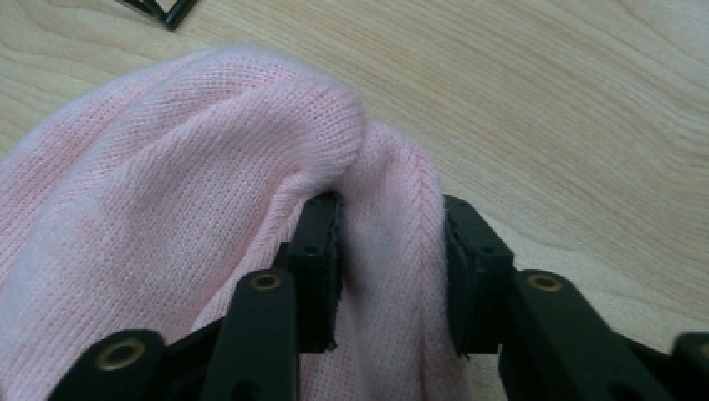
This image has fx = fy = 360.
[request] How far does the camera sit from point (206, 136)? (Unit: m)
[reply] 0.087 m
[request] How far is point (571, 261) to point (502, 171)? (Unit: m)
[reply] 0.035 m
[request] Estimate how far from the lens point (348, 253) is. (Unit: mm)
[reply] 95 mm
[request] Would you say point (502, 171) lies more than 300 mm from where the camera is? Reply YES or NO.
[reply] NO
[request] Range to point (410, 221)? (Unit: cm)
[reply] 8.7 cm
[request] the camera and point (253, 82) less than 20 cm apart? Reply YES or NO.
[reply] YES
